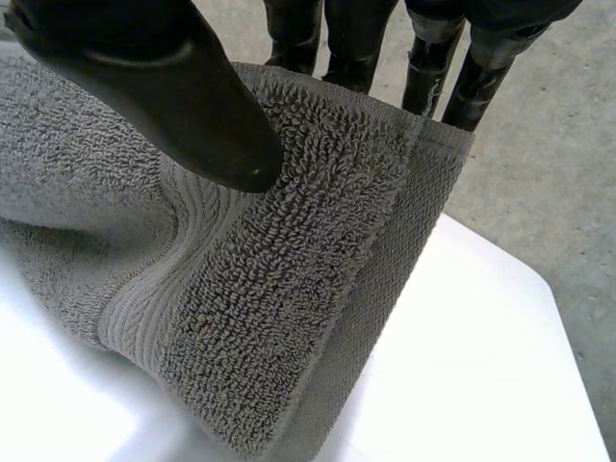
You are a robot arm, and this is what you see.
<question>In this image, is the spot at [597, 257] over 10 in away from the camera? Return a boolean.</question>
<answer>true</answer>
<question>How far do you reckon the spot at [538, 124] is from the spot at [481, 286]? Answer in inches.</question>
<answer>approx 11.0 in</answer>
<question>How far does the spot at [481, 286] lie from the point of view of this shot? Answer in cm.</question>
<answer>Somewhere near 53.8 cm.</answer>
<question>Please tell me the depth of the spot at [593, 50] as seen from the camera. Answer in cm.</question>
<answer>54.0 cm or so.</answer>
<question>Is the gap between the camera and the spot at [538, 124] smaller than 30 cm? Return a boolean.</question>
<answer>false</answer>
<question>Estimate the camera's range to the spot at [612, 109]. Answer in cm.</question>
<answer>About 55.2 cm.</answer>
